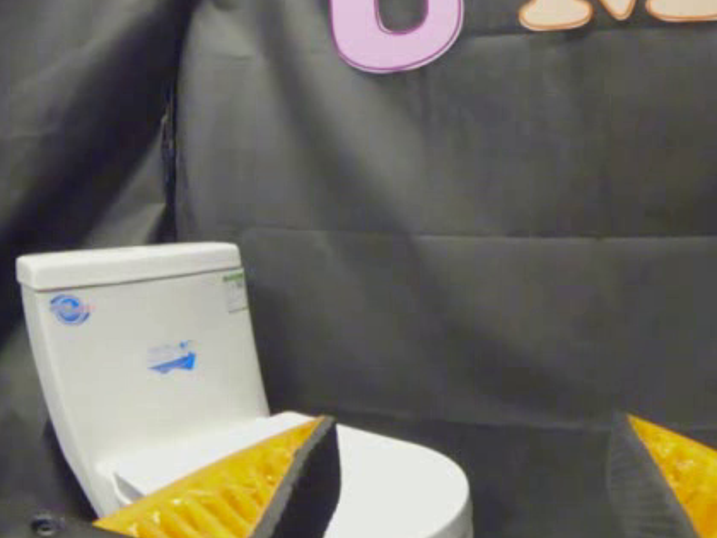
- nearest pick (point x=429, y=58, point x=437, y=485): Point x=437, y=485.
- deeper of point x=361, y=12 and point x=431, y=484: Point x=361, y=12.
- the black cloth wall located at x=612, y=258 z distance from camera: 788 mm.
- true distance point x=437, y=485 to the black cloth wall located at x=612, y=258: 480 mm.
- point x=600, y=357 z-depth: 821 mm.
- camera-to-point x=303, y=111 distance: 1002 mm.
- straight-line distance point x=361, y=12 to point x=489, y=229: 497 mm.
